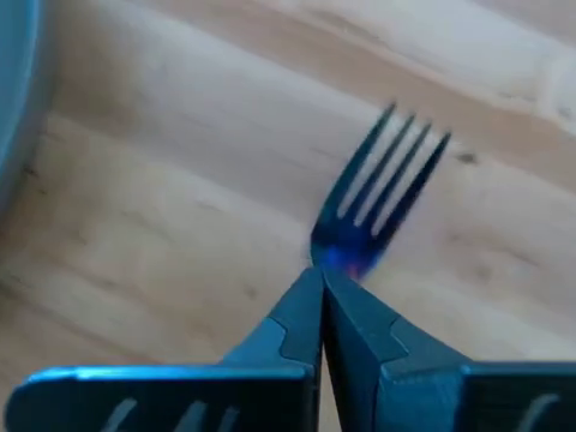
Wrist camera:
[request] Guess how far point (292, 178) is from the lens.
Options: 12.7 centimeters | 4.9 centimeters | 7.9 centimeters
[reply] 12.7 centimeters
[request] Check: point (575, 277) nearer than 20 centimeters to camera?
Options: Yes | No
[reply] Yes
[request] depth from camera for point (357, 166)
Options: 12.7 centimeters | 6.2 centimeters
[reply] 12.7 centimeters
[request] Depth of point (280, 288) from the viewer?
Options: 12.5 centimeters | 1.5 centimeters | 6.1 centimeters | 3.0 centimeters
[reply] 12.5 centimeters
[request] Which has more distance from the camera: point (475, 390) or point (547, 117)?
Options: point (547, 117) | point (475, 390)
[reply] point (547, 117)
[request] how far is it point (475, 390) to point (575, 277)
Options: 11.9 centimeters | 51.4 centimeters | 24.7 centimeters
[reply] 11.9 centimeters
